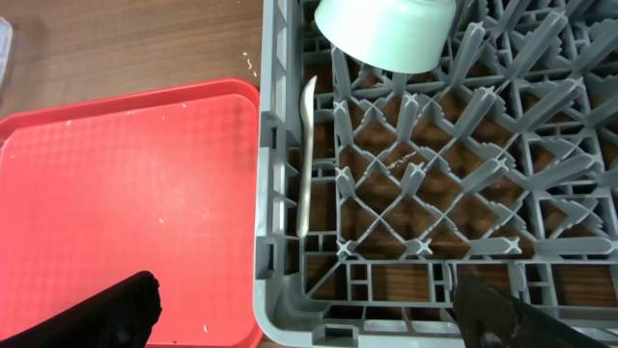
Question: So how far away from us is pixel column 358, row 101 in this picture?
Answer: approximately 327 mm

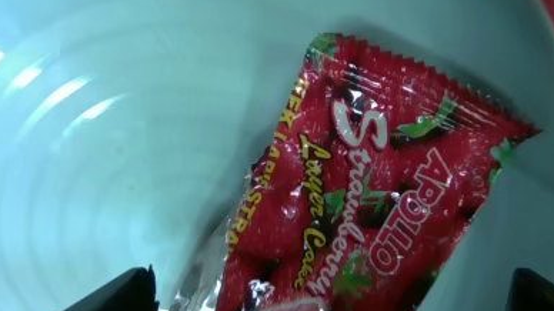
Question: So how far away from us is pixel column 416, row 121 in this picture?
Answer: approximately 101 mm

